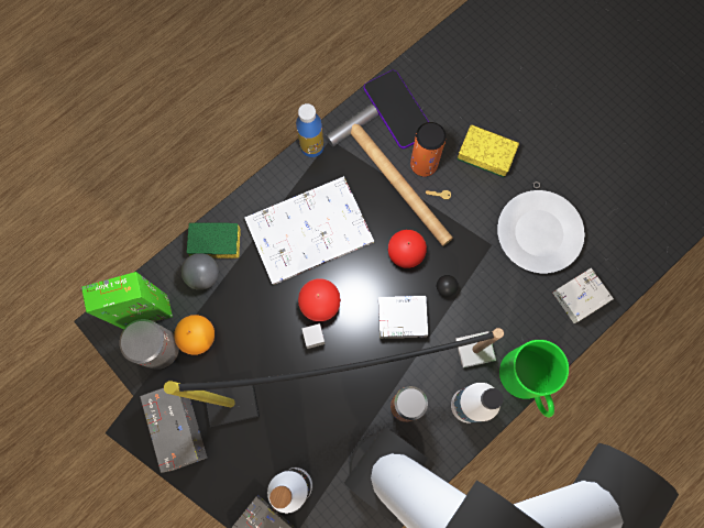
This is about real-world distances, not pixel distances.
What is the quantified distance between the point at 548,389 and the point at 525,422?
2.422 feet

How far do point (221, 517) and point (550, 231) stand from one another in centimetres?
78.4

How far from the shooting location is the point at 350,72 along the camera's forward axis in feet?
6.944

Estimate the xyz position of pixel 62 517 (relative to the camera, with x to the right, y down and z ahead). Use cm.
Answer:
(-76.9, 67.3, 180.1)

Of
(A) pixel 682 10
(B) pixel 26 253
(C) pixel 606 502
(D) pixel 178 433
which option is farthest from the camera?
(B) pixel 26 253

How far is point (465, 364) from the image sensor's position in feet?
3.962

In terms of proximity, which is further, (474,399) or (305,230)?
(305,230)

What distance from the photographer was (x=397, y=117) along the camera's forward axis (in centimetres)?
133.4

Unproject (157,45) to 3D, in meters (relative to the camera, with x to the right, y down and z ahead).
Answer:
(-0.613, -0.690, 2.144)

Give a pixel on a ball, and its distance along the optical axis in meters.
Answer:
(199, 271), 1.201 meters

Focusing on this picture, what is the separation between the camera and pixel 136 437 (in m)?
1.196

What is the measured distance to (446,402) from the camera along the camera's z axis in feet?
3.960

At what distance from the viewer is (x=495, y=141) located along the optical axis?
1.292 m

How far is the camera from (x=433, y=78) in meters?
1.363

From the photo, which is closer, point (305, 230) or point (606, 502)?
point (606, 502)

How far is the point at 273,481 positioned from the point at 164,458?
0.675 feet

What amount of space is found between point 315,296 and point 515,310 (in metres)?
0.371

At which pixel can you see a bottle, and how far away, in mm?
(476,403), 1028 mm

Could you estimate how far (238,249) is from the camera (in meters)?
1.263

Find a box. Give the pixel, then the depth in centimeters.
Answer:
(173, 430), 112.6 centimeters
